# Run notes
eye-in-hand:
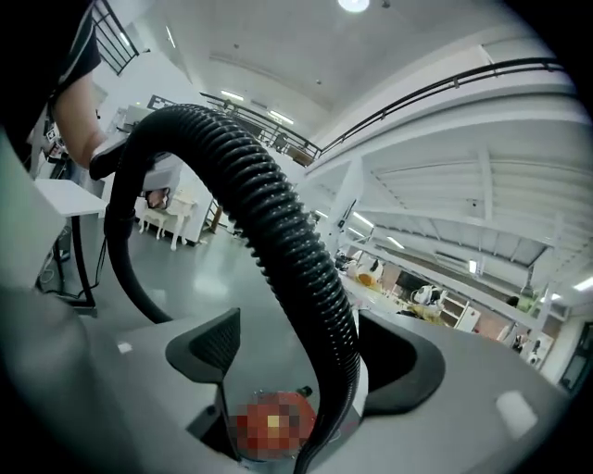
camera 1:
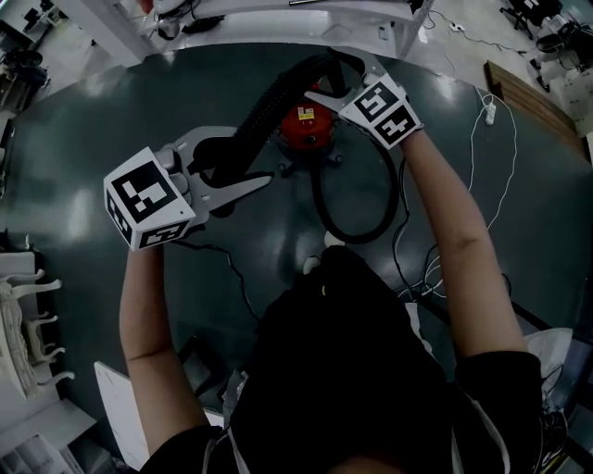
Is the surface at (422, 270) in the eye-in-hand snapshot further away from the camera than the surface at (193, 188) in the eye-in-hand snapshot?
No
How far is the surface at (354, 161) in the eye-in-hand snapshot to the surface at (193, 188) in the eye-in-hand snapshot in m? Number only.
2.59
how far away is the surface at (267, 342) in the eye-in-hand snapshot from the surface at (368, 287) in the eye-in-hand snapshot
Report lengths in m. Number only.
1.26
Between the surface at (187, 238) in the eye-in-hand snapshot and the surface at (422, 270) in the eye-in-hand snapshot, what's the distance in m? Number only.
3.05
